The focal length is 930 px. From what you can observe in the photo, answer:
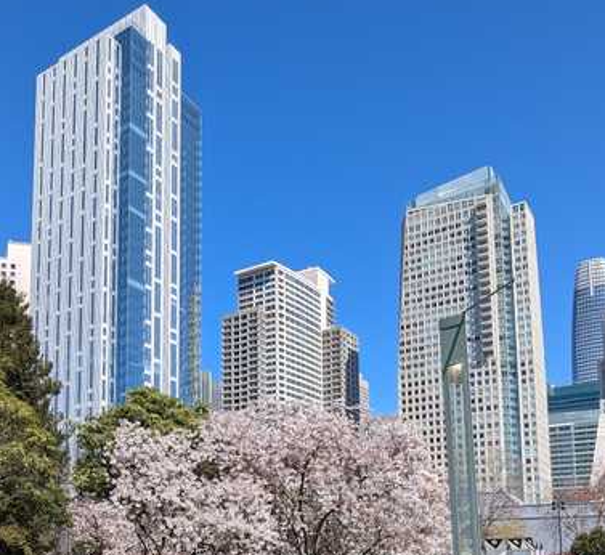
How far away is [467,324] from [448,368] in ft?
1.33

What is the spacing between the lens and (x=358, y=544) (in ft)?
86.8

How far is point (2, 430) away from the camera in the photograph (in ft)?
104

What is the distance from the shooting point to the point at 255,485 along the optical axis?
25.7 meters

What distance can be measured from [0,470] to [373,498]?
13.2 metres

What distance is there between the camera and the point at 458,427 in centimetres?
769

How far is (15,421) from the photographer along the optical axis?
32270mm

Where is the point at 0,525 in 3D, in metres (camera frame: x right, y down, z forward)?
(-12.37, 10.20, 37.16)

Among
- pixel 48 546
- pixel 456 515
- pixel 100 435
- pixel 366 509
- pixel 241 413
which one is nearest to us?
pixel 456 515

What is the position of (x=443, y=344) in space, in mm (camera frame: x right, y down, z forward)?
(1208, 578, 8107)

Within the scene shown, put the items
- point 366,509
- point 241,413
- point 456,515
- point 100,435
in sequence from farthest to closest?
point 100,435 > point 241,413 > point 366,509 > point 456,515

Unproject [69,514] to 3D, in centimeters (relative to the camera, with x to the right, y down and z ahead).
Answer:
(-1101, 1124, 4316)

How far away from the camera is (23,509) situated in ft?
119

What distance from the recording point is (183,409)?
52668 mm

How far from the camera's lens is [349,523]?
1020 inches

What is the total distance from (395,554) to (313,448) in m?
3.83

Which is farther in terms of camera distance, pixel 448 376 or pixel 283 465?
pixel 283 465

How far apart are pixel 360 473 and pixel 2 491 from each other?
1365 cm

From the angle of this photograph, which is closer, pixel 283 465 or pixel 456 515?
pixel 456 515

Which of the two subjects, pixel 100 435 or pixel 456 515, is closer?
pixel 456 515

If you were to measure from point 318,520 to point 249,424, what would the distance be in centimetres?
420

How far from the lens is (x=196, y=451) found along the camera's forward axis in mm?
31531

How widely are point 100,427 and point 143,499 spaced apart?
22.8 metres
